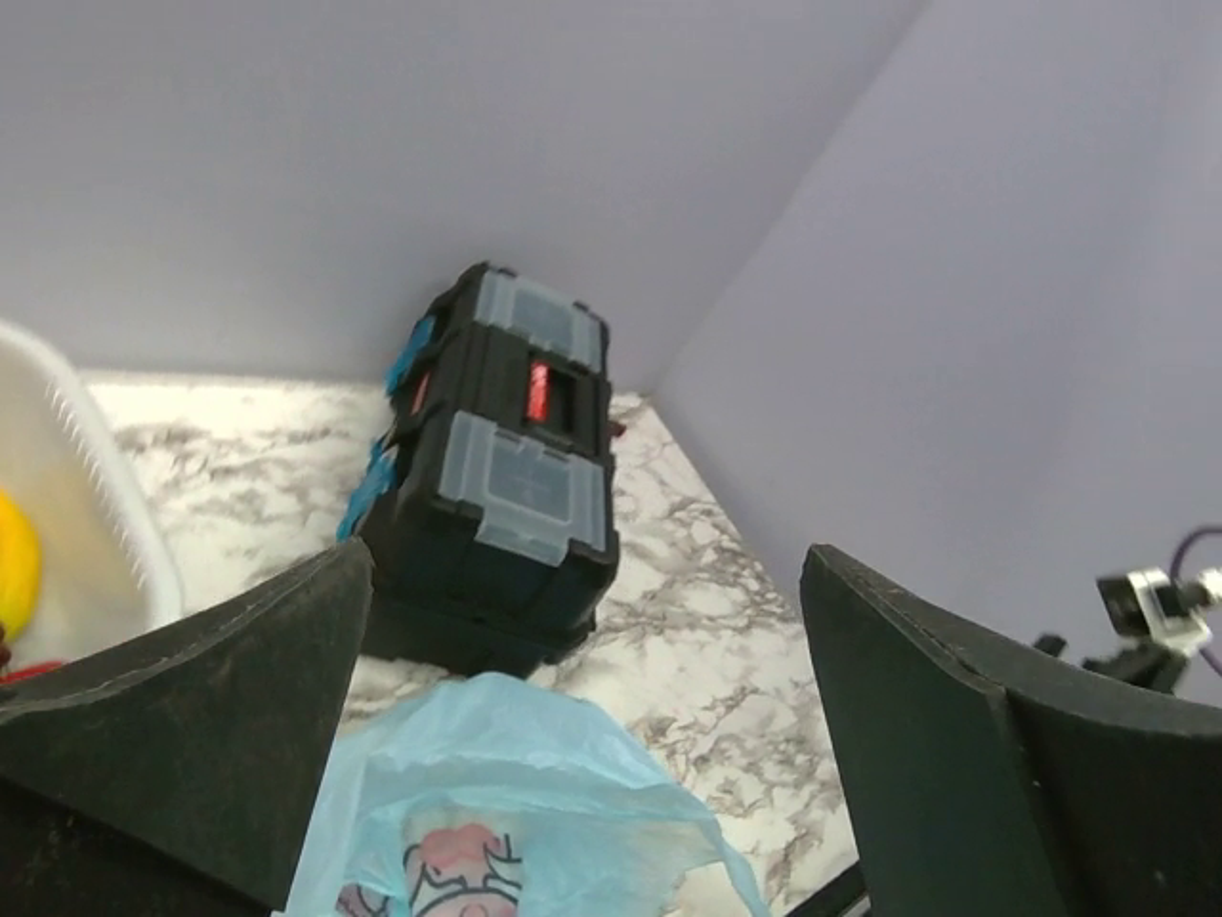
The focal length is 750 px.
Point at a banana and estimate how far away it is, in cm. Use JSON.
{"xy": [20, 539], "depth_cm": 55.1}
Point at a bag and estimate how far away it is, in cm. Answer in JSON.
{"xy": [493, 797], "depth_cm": 50.7}
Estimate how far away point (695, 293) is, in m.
1.100
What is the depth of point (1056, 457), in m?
0.810
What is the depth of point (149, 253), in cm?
66.5
